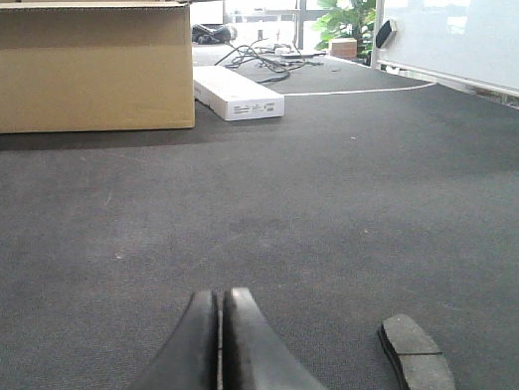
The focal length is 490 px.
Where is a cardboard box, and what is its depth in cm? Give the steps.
Pixel: (39, 67)
Edges: (52, 3), (56, 131)
Apparent size = √((56 − 52)² + (131 − 3)²) = 128 px
True size ≈ 25.6 cm
Depth = focal length × true size / apparent size = 490 × 25.6 / 128 = 98.0 cm
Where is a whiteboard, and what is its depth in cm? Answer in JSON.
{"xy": [472, 33], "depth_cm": 137.0}
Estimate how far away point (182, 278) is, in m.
0.482
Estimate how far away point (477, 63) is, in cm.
135.8
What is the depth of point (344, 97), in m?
1.354
